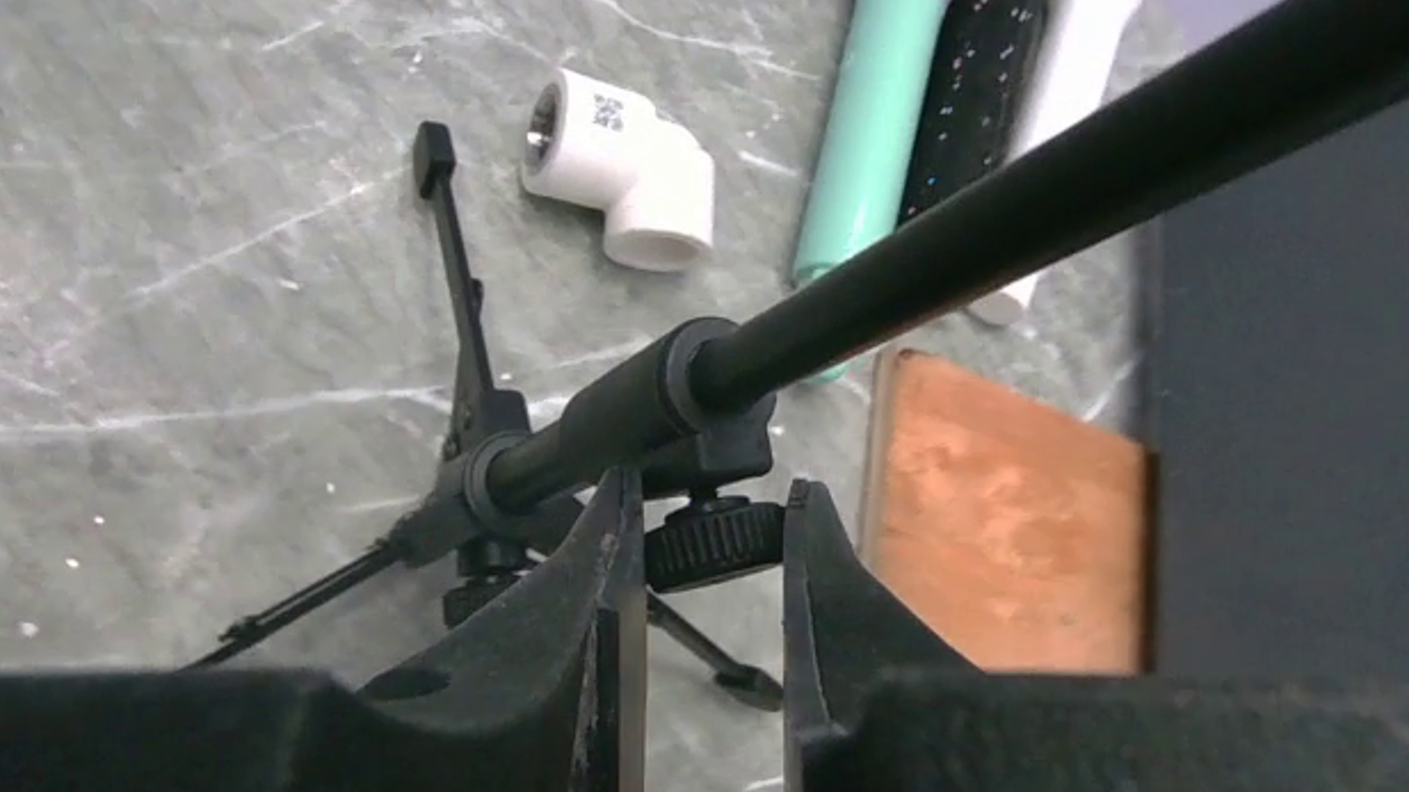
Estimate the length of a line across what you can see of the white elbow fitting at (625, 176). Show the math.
Actual span ≈ 6.8 cm
Edges: (537, 105), (711, 245)
Span in pixels = sqrt((711 - 537)^2 + (245 - 105)^2) = 223 px
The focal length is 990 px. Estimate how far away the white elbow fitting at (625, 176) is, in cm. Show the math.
Depth = focal length * actual span / span in pixels = 990 * 6.8 / 223 = 30.2 cm
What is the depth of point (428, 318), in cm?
28.0
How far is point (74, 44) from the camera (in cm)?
24.8
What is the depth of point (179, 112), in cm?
25.7
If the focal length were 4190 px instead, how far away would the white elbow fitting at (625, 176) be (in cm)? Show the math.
Depth = focal length * actual span / span in pixels = 4190 * 6.8 / 223 = 127.8 cm
